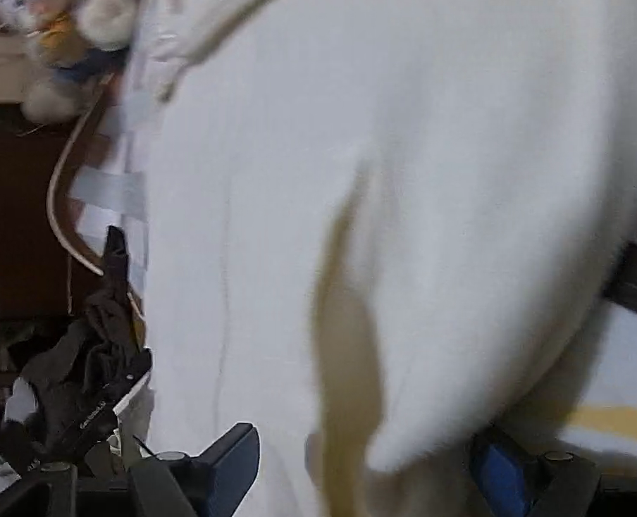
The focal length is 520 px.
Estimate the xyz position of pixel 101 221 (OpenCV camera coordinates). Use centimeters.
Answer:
(-38.9, -7.3, 89.0)

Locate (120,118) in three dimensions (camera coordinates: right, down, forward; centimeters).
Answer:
(-35.1, -25.3, 87.0)

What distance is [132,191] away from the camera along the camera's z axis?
0.676 metres

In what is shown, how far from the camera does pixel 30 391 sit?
0.726m

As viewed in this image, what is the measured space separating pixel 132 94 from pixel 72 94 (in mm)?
281

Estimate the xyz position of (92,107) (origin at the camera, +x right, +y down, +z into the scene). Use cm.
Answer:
(-44.3, -30.3, 94.0)

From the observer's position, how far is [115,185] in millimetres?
852

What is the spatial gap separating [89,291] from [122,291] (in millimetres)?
322

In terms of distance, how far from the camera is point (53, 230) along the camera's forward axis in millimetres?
941

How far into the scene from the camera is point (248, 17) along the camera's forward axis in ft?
0.999

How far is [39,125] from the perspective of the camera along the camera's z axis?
3.137ft

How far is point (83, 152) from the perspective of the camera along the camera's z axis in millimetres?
916

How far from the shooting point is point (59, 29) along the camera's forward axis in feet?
2.716

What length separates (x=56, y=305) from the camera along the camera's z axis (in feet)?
3.198
